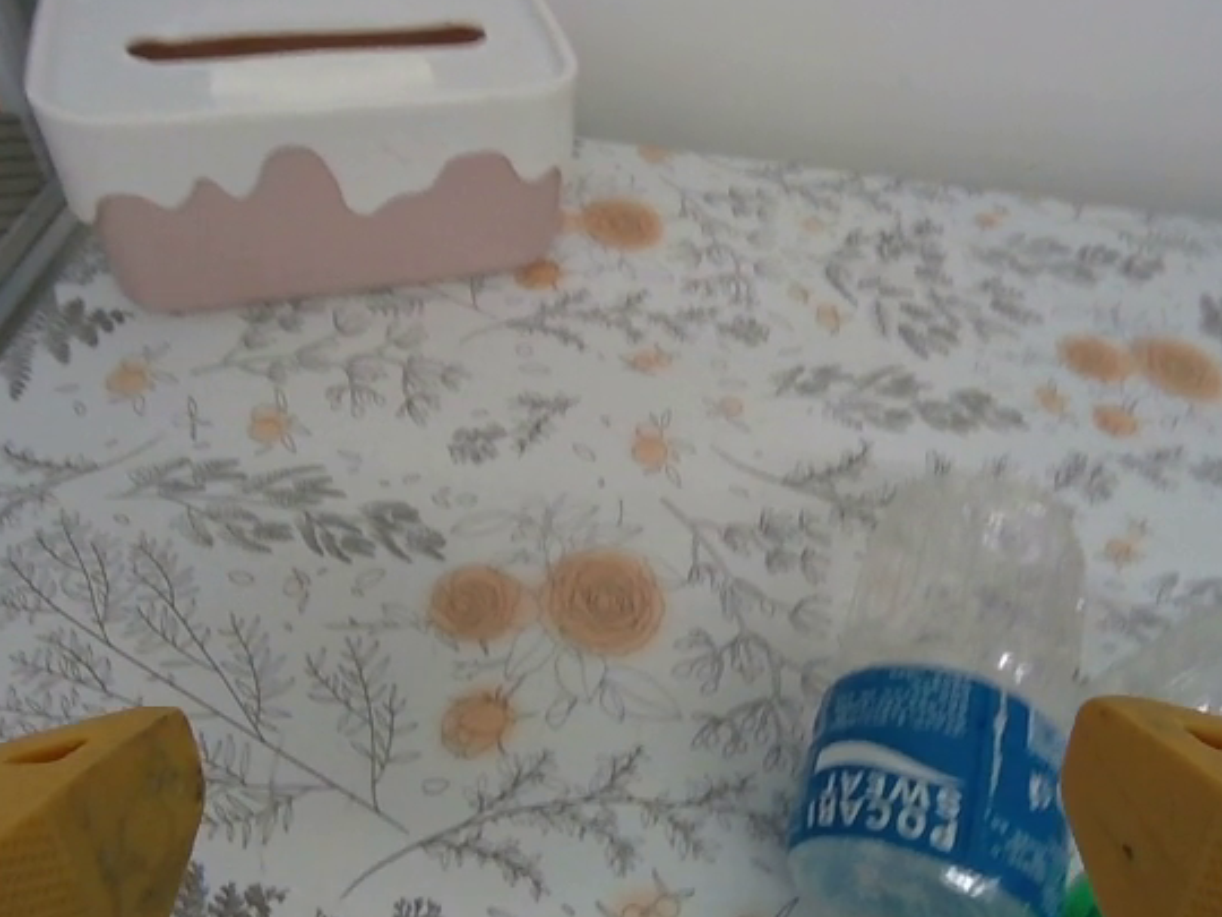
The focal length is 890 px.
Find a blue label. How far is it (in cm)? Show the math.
Pixel: (935, 766)
Endpoints: (927, 855), (981, 682)
Size in the image = sqrt((981 - 927)^2 + (855 - 682)^2) = 181 px
Real size: about 4.3 cm
Depth = focal length * real size / size in the image = 890 * 4.3 / 181 = 21.1 cm
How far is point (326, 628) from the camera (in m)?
0.27
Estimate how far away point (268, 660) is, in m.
0.26
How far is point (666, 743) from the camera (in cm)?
26.1
